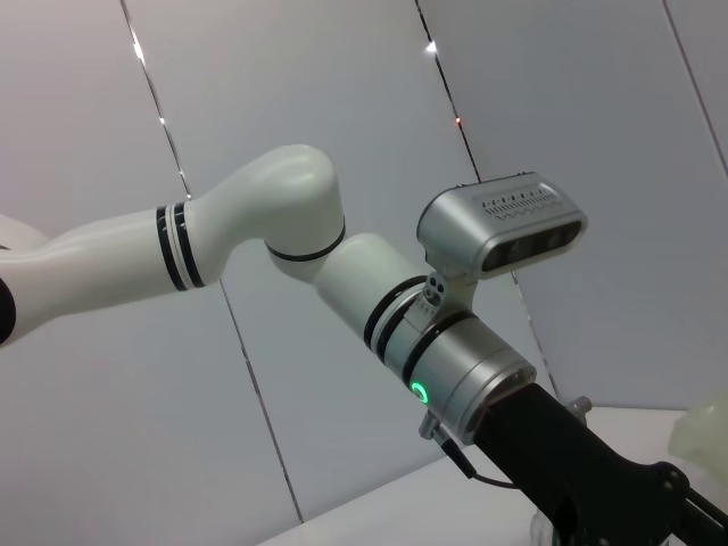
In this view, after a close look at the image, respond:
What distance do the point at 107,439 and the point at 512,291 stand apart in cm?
56.9

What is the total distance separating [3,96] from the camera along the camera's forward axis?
0.803 metres

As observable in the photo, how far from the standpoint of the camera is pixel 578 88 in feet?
2.514

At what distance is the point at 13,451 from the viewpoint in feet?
2.498

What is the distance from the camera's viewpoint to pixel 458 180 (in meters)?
0.992

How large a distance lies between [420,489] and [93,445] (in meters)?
0.381

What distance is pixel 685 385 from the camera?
76.0 cm

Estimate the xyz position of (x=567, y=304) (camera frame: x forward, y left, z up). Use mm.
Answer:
(908, -257, -39)

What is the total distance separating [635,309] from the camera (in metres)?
0.795

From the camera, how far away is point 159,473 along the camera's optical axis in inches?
31.89

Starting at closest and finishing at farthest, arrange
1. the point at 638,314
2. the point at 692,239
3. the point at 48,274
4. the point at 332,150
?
1. the point at 48,274
2. the point at 692,239
3. the point at 638,314
4. the point at 332,150

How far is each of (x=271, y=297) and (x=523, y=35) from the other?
44.4cm

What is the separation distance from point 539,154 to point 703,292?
0.267 meters

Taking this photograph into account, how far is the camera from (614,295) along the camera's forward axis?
81.8 cm

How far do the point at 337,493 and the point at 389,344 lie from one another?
0.485 meters

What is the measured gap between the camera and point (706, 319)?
70.3 cm

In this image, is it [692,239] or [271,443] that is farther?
[271,443]

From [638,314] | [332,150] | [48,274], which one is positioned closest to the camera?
[48,274]

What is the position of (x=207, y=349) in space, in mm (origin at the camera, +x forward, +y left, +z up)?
(848, 202, -93)

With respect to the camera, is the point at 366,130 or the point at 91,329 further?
the point at 366,130

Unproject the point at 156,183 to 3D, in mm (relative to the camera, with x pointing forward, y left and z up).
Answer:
(849, 264, 111)

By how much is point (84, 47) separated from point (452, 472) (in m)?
0.684

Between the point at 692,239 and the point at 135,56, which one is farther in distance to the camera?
the point at 135,56
